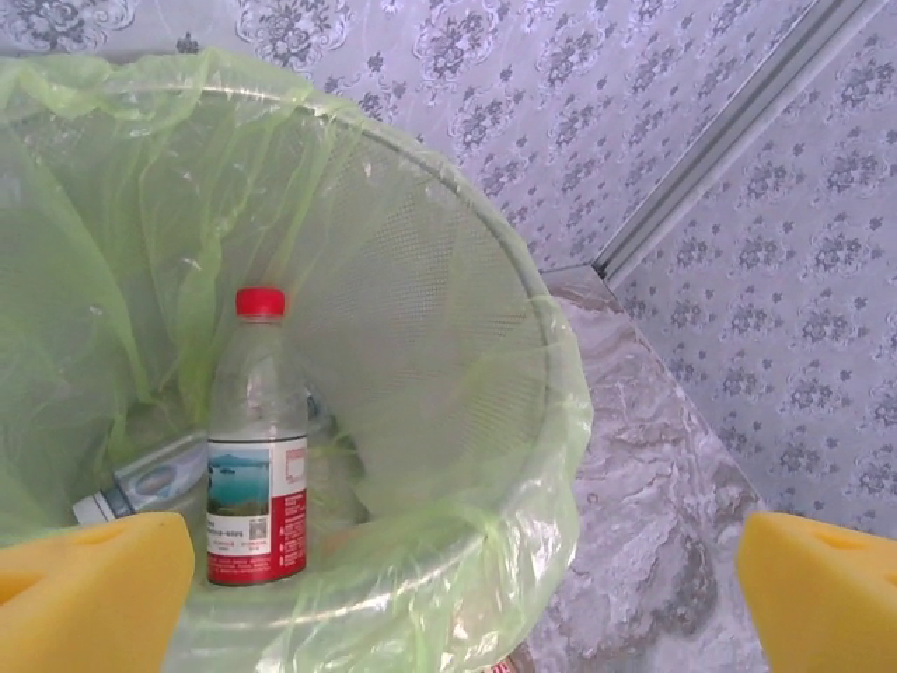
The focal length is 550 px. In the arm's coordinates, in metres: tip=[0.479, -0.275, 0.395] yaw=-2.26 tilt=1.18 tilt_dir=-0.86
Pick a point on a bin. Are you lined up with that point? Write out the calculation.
Bin: at (463, 349)
Going straight down, the gripper lands at: (341, 647)
Offset right in the image: about 0.069 m
Offset up in the image: about 0.185 m
Image right, in the arm's axes = (cos(yaw), sin(yaw)) = (cos(-2.26), sin(-2.26)) = (-0.636, -0.772)
Image up, in the arm's axes = (-sin(yaw), cos(yaw)) = (0.772, -0.636)
Move = offset right * image right + offset up * image up = 0.069 * (-0.636, -0.772) + 0.185 * (0.772, -0.636) = (0.099, -0.171) m
Goal = tip + move = (0.479, -0.275) + (0.099, -0.171) = (0.578, -0.446) m
Length of the move = sqrt(0.099^2 + (-0.171)^2) = 0.198 m
Lined up (within 0.02 m)? 0.198 >= 0.02, so no
